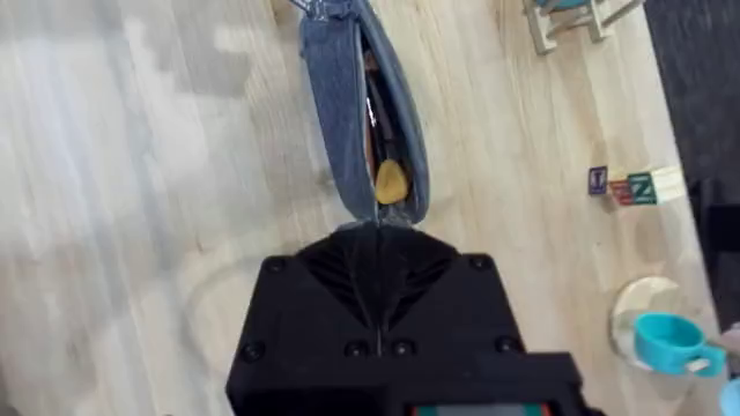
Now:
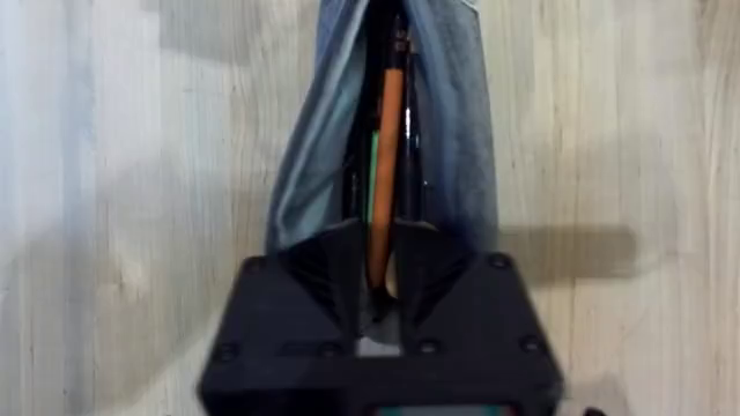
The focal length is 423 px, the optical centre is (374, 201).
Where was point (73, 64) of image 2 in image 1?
[128, 109]
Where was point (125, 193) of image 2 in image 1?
[189, 188]
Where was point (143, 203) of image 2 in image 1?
[204, 192]
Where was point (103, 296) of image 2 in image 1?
[189, 259]
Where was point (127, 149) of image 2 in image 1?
[184, 159]
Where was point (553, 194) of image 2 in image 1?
[448, 135]
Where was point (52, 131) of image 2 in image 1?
[122, 157]
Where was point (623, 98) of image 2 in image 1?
[471, 78]
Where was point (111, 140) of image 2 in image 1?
[170, 155]
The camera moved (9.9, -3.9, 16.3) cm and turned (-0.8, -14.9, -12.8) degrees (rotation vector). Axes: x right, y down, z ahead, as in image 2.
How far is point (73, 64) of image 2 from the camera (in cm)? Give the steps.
Match in image 1: (128, 109)
Lens distortion: small
Without the rotation = (128, 109) rotated by (0.8, 14.9, 12.8) degrees = (281, 76)
Shift in x = 281 − 73 = 208 px
Pixels from centre = 281 − 374 = -93 px
Depth = (focal length × move right − pixels from centre × move ahead) ÷ shift = (423 × 9.9 − (-93) × 16.3) ÷ 208 = (4187.7 − (-1515.9)) ÷ 208 = 5703.6 ÷ 208 = 27.4 cm
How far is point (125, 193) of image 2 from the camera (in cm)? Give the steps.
Match in image 1: (189, 188)
Lens distortion: small
Without the rotation = (189, 188) rotated by (0.8, 14.9, 12.8) degrees = (316, 157)
Shift in x = 316 − 125 = 191 px
Pixels from centre = 316 − 374 = -58 px
Depth = (focal length × move right − pixels from centre × move ahead) ÷ shift = (423 × 9.9 − (-58) × 16.3) ÷ 191 = (4187.7 − (-945.4)) ÷ 191 = 5133.1 ÷ 191 = 26.9 cm
